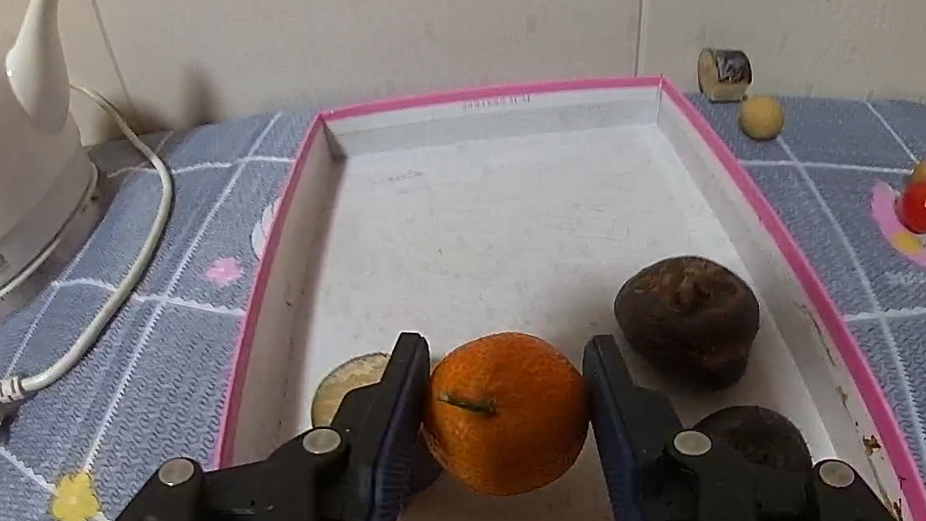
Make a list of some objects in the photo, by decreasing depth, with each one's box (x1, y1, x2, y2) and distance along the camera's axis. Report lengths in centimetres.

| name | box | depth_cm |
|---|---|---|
| small beige ball | [740, 96, 784, 141] | 24.8 |
| dark brown mushroom | [614, 256, 760, 389] | 14.1 |
| dark brown mushroom | [693, 405, 813, 473] | 11.0 |

